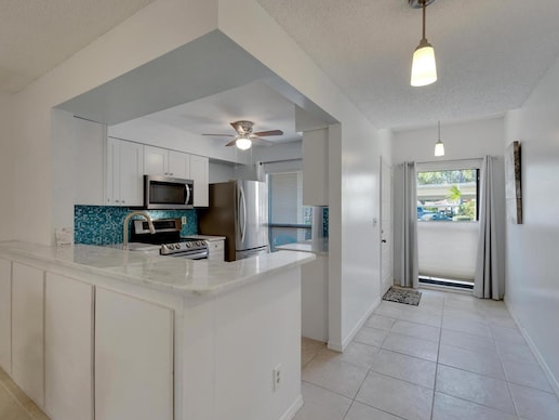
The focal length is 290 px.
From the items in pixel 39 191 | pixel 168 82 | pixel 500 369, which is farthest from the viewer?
pixel 500 369

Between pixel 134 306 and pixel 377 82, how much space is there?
2.64m

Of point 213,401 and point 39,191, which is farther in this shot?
point 39,191

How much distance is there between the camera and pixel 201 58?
5.07ft

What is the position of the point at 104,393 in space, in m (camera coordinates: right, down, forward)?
(-0.87, 0.91, 1.35)

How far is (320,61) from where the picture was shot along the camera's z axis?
2.27 metres

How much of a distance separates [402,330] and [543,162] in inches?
80.2

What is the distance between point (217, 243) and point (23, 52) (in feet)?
10.4

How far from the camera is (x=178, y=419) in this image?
111 cm

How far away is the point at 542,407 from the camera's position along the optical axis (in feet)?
6.98

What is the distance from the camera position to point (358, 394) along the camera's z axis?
2.15m

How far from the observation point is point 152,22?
152 centimetres

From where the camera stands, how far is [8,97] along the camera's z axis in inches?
98.4

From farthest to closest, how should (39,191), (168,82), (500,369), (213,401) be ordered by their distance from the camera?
(500,369) → (39,191) → (168,82) → (213,401)

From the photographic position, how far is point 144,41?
155 cm

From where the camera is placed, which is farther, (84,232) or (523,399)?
(84,232)

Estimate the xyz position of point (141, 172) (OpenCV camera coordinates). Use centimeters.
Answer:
(-183, -49, 364)

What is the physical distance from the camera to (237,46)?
144 centimetres

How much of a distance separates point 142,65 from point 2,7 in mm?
833

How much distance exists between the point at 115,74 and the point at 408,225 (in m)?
4.74

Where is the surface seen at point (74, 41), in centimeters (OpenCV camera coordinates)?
(-139, -113, 182)

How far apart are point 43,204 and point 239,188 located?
2753 mm

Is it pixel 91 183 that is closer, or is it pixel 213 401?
pixel 213 401
